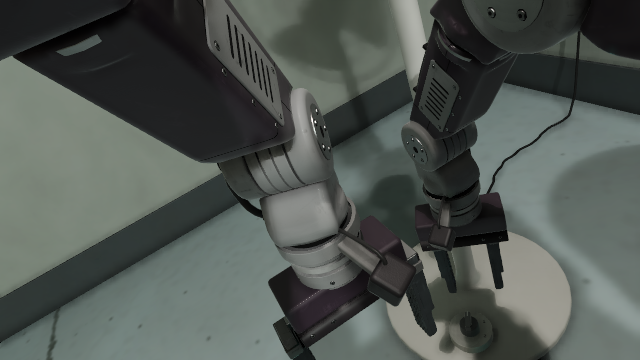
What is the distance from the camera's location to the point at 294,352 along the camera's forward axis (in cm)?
35.3

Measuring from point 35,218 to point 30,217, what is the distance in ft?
0.038

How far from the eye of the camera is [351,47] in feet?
4.314

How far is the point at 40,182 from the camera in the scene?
108.8cm

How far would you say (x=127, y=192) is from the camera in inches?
46.98

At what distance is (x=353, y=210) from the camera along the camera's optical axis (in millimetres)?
318

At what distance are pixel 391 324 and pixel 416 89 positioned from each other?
517 mm

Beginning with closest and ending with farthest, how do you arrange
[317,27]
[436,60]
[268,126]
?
1. [268,126]
2. [436,60]
3. [317,27]

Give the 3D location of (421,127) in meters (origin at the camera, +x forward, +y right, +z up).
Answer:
(0.458, 0.112, 0.058)

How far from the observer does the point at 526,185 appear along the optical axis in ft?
3.156

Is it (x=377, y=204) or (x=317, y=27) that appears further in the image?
(x=317, y=27)

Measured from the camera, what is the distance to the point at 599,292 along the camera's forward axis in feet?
2.313

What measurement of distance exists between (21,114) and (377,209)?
2.990ft

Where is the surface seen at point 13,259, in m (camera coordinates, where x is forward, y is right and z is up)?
(1.133, -0.836, -0.217)

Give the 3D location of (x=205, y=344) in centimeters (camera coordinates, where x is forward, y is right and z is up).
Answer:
(92.0, -25.4, -36.4)

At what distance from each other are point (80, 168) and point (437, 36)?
1.074 m

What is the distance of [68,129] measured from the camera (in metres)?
1.069

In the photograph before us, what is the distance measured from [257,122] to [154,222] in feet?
3.838

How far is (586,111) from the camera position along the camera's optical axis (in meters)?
1.099

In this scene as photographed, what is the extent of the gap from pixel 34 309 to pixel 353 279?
1250 millimetres

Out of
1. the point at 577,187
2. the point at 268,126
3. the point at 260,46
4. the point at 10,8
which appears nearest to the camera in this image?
the point at 10,8

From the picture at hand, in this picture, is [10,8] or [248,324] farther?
[248,324]

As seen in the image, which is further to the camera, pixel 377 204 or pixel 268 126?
pixel 377 204
